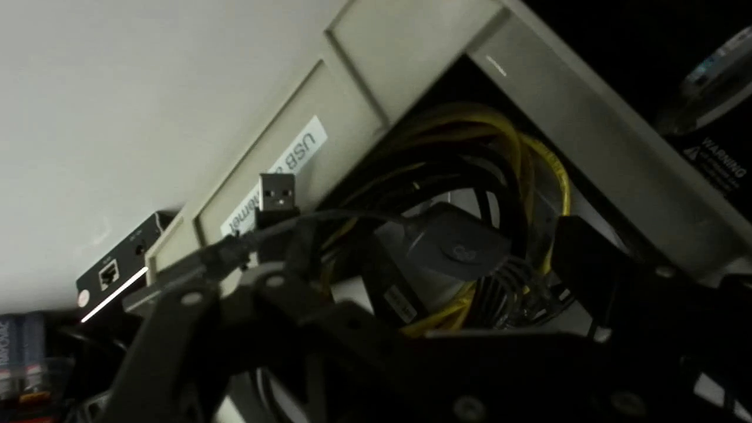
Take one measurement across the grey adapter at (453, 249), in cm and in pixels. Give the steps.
Actual span ≈ 3.1 cm
Edges: (445, 274), (467, 212)
Span in pixels = √((467 − 445)² + (274 − 212)²) = 66 px
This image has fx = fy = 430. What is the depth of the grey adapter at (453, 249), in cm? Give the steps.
Depth = focal length × actual span ÷ span in pixels = 430 × 3.1 ÷ 66 = 20.2 cm
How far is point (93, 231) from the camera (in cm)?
25.6
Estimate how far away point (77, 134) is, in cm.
20.9
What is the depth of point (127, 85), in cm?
20.1
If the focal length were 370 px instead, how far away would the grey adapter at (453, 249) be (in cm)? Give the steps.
Depth = focal length × actual span ÷ span in pixels = 370 × 3.1 ÷ 66 = 17.4 cm
